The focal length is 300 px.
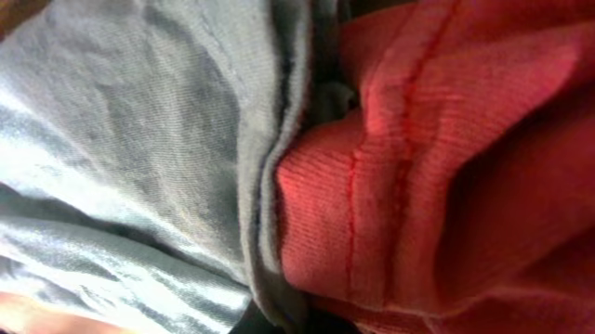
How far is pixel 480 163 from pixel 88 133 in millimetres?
101

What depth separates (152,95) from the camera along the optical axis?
7.7 centimetres

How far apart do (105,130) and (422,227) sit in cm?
8.6

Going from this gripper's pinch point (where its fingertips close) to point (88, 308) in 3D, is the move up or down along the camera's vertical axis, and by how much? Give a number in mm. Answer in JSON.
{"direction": "down", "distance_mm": 50}

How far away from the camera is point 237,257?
9.1 centimetres

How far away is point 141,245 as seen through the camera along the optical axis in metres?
0.114

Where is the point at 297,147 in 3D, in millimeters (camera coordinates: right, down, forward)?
(0, -4, 66)

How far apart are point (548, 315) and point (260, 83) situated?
80 millimetres

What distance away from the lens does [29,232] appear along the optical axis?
128 millimetres

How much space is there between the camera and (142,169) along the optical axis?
0.088 meters

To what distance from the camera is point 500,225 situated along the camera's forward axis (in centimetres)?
5.8

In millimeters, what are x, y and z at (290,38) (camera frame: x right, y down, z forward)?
(-1, -26, 62)

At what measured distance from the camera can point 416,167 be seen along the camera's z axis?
58 millimetres

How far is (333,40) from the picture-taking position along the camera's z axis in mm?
64

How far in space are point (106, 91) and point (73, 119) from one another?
1.6 centimetres

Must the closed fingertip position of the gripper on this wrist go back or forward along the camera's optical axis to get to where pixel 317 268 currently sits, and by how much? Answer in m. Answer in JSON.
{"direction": "back", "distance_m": 0.025}

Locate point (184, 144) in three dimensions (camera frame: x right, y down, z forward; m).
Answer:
(-0.029, -0.006, 0.079)

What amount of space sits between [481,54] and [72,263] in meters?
0.158

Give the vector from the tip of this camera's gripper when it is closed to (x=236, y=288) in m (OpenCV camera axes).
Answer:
(-0.019, 0.006, 0.006)

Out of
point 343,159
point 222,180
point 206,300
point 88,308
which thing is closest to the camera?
point 343,159

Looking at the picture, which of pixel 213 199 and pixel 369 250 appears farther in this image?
pixel 213 199

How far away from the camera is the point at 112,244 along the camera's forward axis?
11.5cm

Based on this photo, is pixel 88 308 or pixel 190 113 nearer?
pixel 190 113

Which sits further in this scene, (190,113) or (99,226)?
(99,226)

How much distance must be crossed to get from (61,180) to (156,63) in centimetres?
6.7

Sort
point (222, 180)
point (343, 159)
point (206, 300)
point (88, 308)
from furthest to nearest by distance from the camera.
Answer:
point (88, 308) > point (206, 300) > point (222, 180) > point (343, 159)

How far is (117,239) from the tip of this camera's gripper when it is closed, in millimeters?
72
